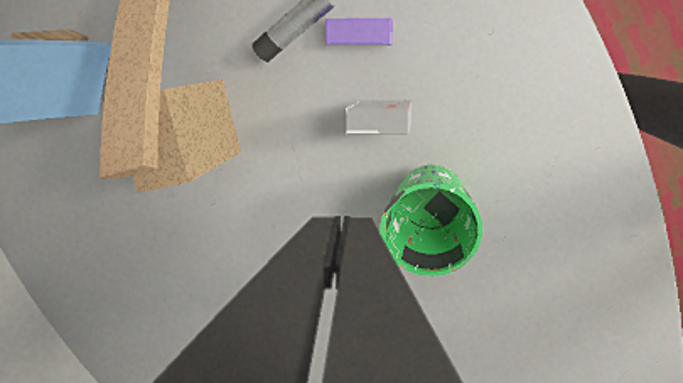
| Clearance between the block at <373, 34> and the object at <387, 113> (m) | 0.044 |
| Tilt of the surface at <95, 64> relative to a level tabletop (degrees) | 70 |
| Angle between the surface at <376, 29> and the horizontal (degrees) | 0 |
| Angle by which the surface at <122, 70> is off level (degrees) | 26 |
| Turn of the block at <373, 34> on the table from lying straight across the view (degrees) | 1 |
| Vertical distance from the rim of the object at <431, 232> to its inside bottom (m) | 0.063 |
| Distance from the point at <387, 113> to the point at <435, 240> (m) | 0.113 |
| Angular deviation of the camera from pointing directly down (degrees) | 23 |
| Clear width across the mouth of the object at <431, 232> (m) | 0.063 |
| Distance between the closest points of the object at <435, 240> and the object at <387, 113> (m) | 0.032 |
